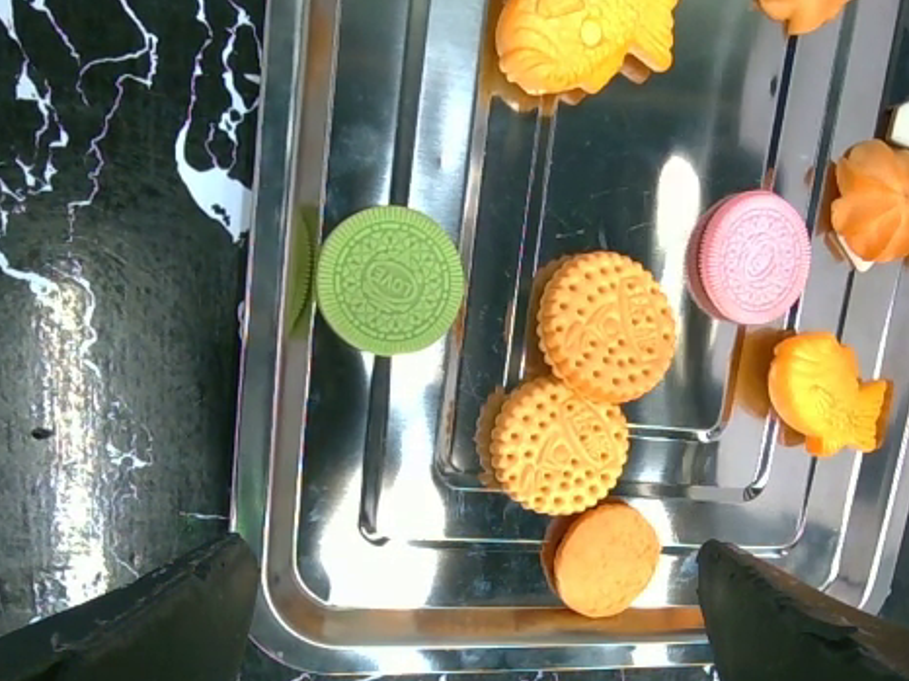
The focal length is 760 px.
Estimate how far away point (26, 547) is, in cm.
22.1
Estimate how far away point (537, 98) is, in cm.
23.7
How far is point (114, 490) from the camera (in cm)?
22.5
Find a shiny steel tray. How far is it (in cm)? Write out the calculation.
Position in the image: (398, 564)
Edges: (620, 80), (620, 664)
Size in pixels = 664 - 80 = 584 px
Physical size ≈ 20.1 cm
Depth = focal length × physical size / size in pixels = 760 × 20.1 / 584 = 26.2 cm
